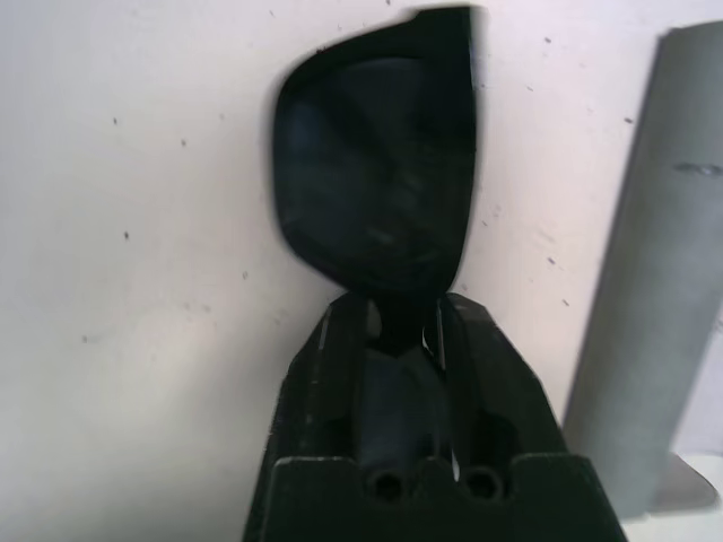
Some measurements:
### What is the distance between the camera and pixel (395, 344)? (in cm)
About 11.9 cm from the camera.

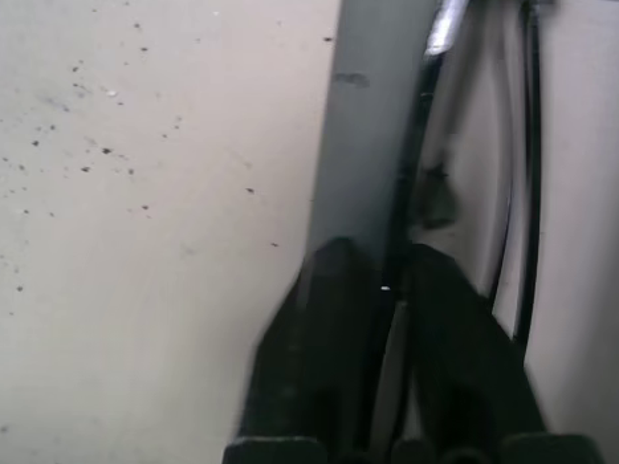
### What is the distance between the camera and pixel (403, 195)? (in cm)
About 11.4 cm from the camera.

